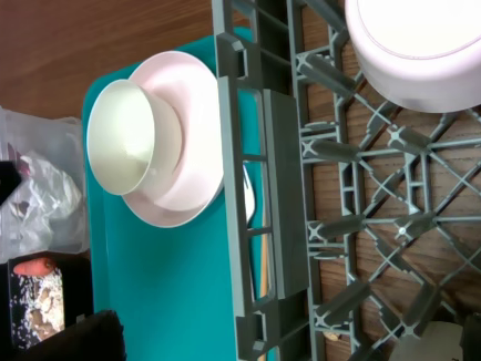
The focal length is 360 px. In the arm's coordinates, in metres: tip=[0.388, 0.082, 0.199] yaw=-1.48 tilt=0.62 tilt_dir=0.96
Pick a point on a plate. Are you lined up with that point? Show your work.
Plate: pixel (171, 75)
Where the gripper would land if it went straight down: (422, 235)
Error right in the picture ≈ -0.261 m
Error up in the picture ≈ 0.154 m
Picture right, in the arm's axes = (cos(yaw), sin(yaw)) = (cos(-1.48), sin(-1.48)) = (0.091, -0.996)
Picture up, in the arm's axes = (-sin(yaw), cos(yaw)) = (0.996, 0.091)
Move = error right · picture right + error up · picture up = -0.261 · (0.091, -0.996) + 0.154 · (0.996, 0.091) = (0.130, 0.274) m
Target = tip + move = (0.388, 0.082) + (0.130, 0.274) = (0.518, 0.356) m
Length of the move = √(0.130² + 0.274²) = 0.303 m
Lined up (within 0.02 m)? 0.303 ≥ 0.02, so no
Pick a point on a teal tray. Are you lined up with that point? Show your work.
Teal tray: pixel (159, 266)
Where the gripper would land if it went straight down: (422, 235)
Error right in the picture ≈ -0.297 m
Error up in the picture ≈ -0.060 m
Picture right, in the arm's axes = (cos(yaw), sin(yaw)) = (cos(-1.48), sin(-1.48)) = (0.091, -0.996)
Picture up, in the arm's axes = (-sin(yaw), cos(yaw)) = (0.996, 0.091)
Move = error right · picture right + error up · picture up = -0.297 · (0.091, -0.996) + (-0.060) · (0.996, 0.091) = (-0.087, 0.290) m
Target = tip + move = (0.388, 0.082) + (-0.087, 0.290) = (0.301, 0.372) m
Length of the move = √((-0.087)² + 0.290²) = 0.303 m
Lined up (within 0.02 m)? 0.303 ≥ 0.02, so no
